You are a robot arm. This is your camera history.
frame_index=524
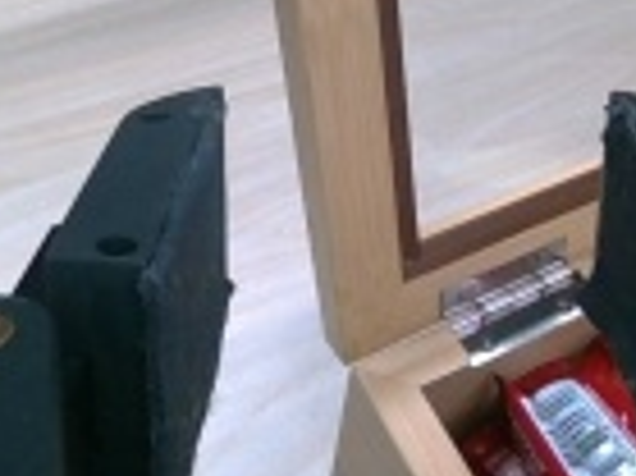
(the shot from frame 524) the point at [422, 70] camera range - 0.21 meters
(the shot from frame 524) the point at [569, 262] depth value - 0.26 meters
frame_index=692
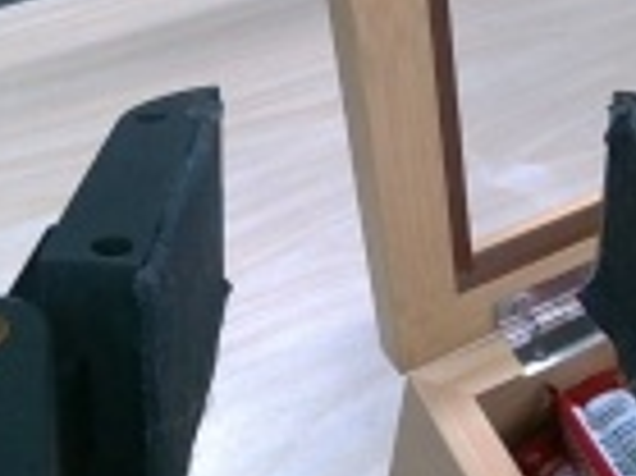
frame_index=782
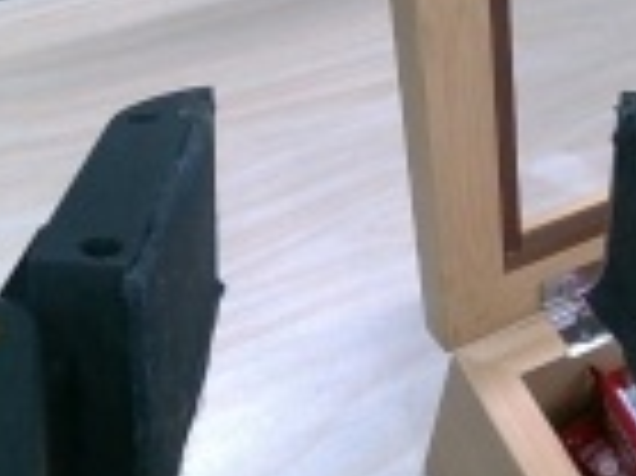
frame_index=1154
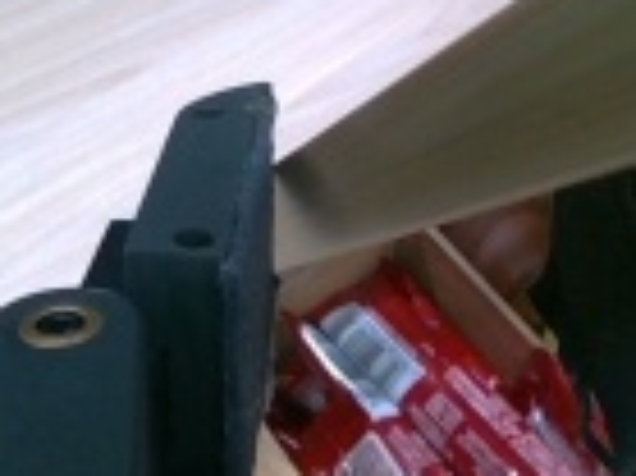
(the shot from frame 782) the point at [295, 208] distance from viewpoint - 0.37 meters
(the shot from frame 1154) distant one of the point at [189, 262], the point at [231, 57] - The point at [231, 57]
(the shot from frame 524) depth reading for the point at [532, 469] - 0.25 meters
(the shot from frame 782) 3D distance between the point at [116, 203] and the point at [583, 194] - 0.19 meters
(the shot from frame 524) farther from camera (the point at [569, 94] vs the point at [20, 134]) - The point at [20, 134]
